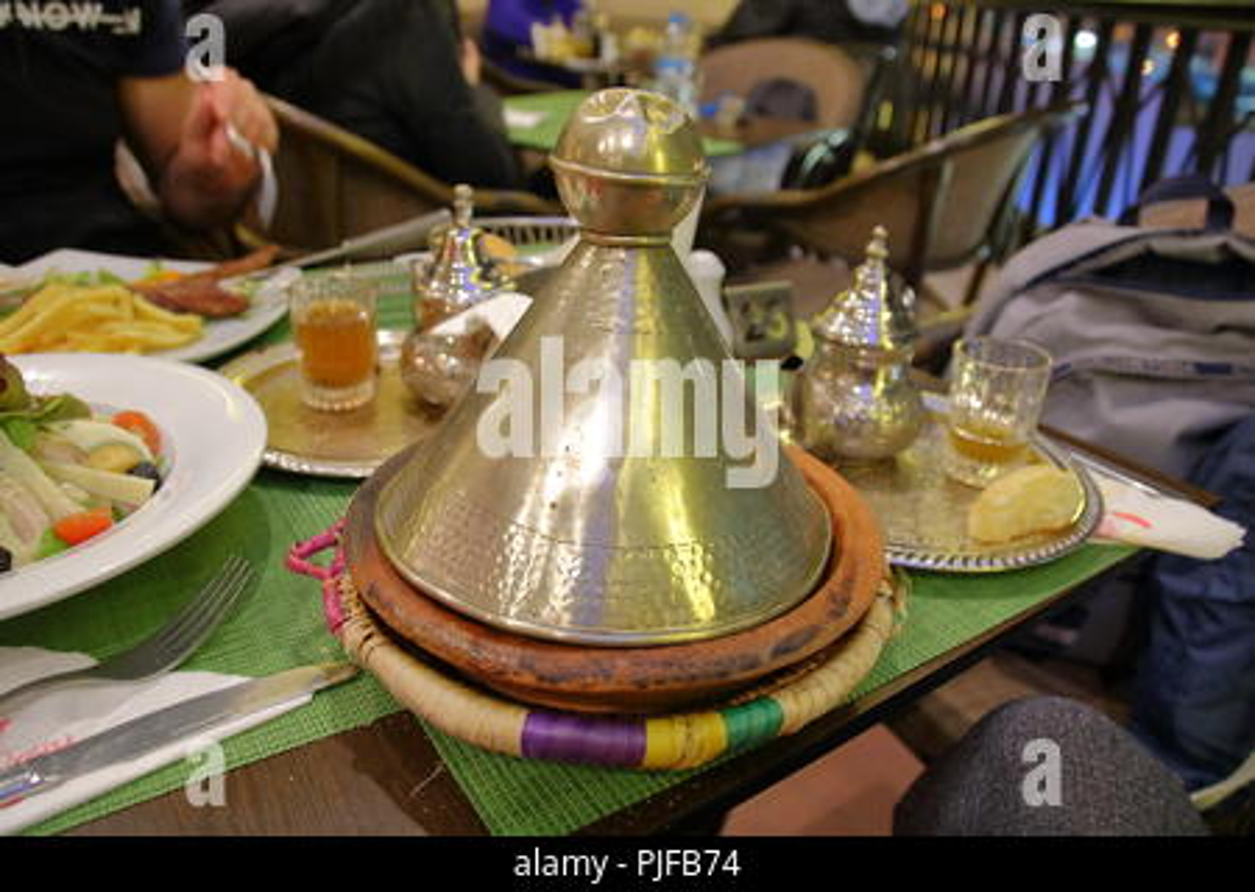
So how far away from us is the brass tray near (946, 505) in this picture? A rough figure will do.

34 inches.

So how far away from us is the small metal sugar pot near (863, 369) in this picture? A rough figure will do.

35 inches.

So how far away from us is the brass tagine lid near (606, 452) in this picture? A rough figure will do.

23 inches.

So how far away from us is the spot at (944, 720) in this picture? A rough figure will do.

41 inches.

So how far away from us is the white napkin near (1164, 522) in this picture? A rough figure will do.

33 inches.

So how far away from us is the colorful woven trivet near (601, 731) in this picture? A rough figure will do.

23 inches.

